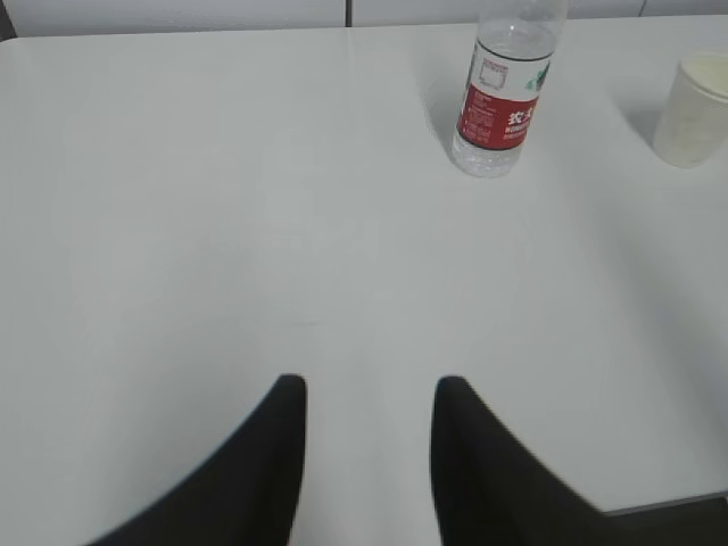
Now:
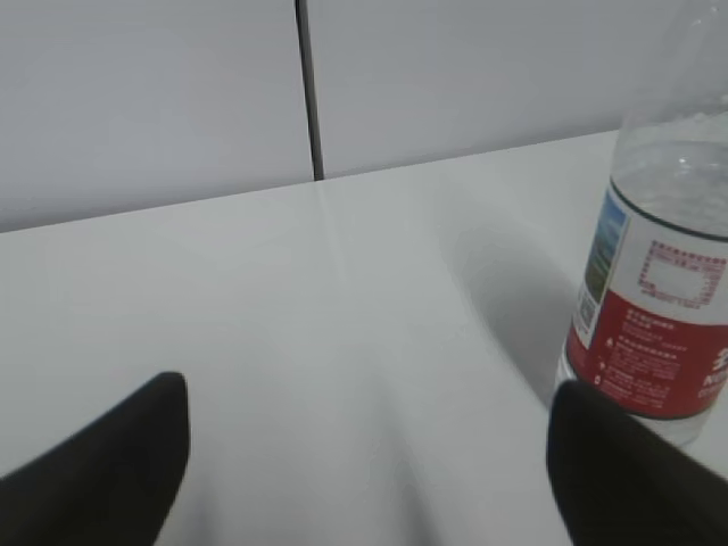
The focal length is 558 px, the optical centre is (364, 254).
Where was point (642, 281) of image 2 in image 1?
[480, 77]
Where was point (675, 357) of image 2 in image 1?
[492, 115]
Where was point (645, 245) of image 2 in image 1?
[481, 60]
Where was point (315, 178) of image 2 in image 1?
[346, 25]
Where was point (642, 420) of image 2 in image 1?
[480, 149]
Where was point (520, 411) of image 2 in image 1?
[433, 153]
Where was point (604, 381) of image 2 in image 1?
[466, 130]
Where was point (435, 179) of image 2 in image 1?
[424, 35]
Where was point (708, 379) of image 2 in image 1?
[507, 129]
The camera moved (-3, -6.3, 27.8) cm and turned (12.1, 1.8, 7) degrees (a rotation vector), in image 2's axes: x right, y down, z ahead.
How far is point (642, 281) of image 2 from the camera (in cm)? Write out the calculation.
Same point in image 1: (480, 77)
Lens distortion: small
Without the rotation = (480, 77) rotated by (-12.1, -1.8, -7) degrees = (443, 190)
Parallax in x = 443 − 642 = -199 px
Pixels from centre = 443 − 364 = 79 px
Depth = (focal length × move right − pixels from centre × move ahead) / parallax = (558 × (-3) − 79 × 27.8) / (-199) = (-1674 − 2196.2) / (-199) = -3870.2 / (-199) = 19.4 cm
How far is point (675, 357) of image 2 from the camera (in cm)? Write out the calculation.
Same point in image 1: (492, 115)
Lens distortion: small
Without the rotation = (492, 115) rotated by (-12.1, -1.8, -7) degrees = (460, 223)
Parallax in x = 460 − 675 = -215 px
Pixels from centre = 460 − 364 = 96 px
Depth = (focal length × move right − pixels from centre × move ahead) / parallax = (558 × (-3) − 96 × 27.8) / (-215) = (-1674 − 2668.8) / (-215) = -4342.8 / (-215) = 20.2 cm
